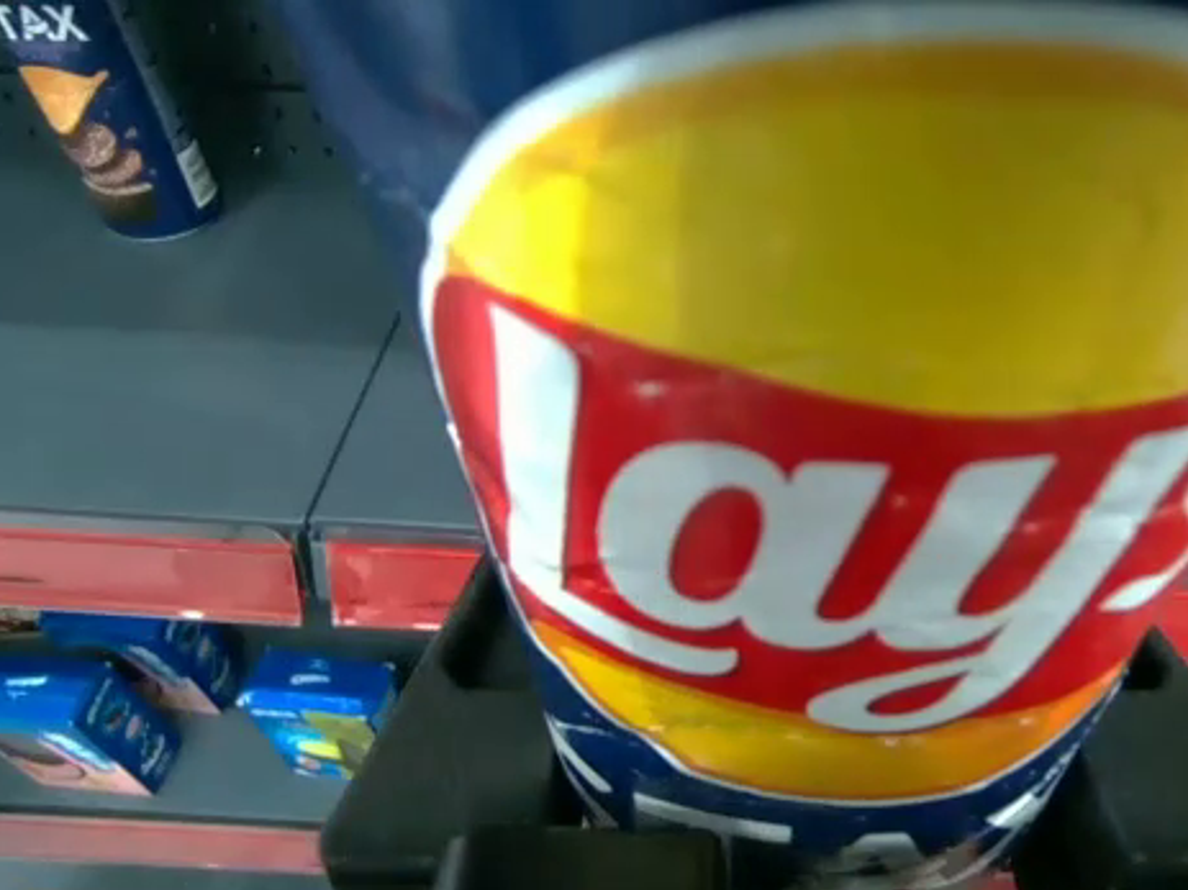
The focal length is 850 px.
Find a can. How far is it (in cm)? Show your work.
Position in the image: (91, 75)
Edges: (56, 134), (161, 75)
Span in the image = sqrt((161 - 56)**2 + (134 - 75)**2) = 120 px
Physical span ~ 6.7 cm
Distance from the camera = focal length * physical span / span in the image = 850 * 6.7 / 120 = 47.5 cm
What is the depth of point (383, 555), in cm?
36.8
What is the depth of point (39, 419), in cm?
41.2
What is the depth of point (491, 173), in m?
0.04
